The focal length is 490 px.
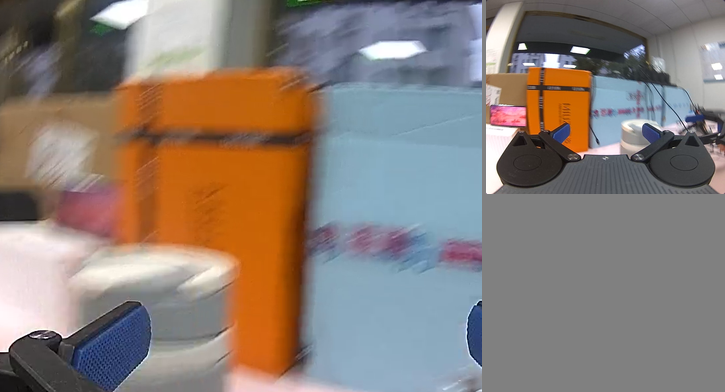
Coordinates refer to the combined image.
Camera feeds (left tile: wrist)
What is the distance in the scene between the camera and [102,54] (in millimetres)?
3376

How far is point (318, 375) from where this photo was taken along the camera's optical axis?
45.5 centimetres

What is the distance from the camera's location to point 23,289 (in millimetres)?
588

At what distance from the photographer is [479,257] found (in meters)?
0.385

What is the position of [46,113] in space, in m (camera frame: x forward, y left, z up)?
(0.743, 0.315, 0.127)

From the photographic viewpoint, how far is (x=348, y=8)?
11.916ft

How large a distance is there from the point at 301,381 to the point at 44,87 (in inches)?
143.52

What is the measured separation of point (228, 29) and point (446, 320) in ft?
6.647

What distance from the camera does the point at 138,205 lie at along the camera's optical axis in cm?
53.5

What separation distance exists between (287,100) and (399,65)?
3.412 meters

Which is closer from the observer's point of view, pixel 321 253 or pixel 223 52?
pixel 321 253

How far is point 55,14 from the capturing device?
138.45 inches

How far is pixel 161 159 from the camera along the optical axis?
513 mm

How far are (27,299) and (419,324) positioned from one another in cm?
46.8

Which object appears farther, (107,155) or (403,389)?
(107,155)

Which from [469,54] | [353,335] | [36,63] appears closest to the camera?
[353,335]

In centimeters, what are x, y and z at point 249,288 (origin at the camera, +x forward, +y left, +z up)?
(47.3, -0.7, -8.9)
